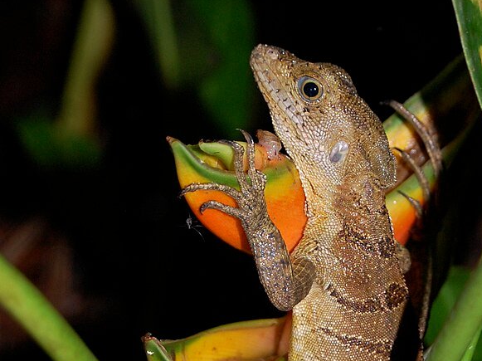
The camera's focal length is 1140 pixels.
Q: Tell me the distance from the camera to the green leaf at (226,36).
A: Around 432 millimetres.
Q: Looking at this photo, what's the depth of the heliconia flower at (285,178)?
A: Around 295 millimetres.
